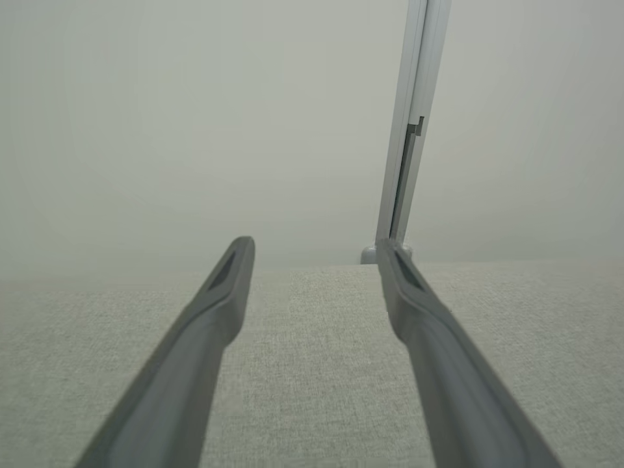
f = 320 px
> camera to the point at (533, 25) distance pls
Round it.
around 50 cm
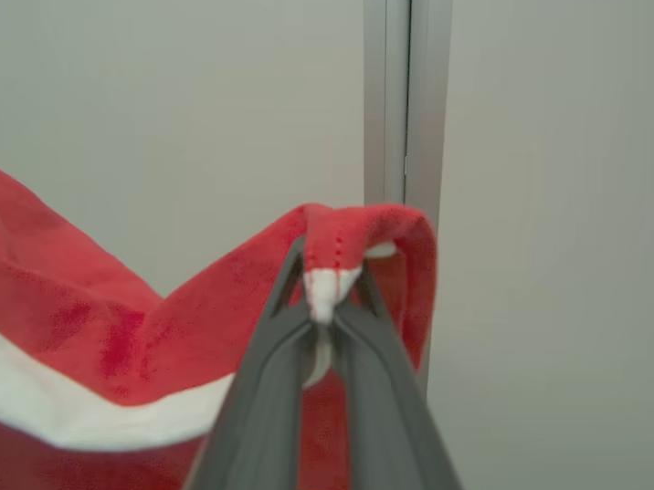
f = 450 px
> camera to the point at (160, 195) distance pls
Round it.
around 50 cm
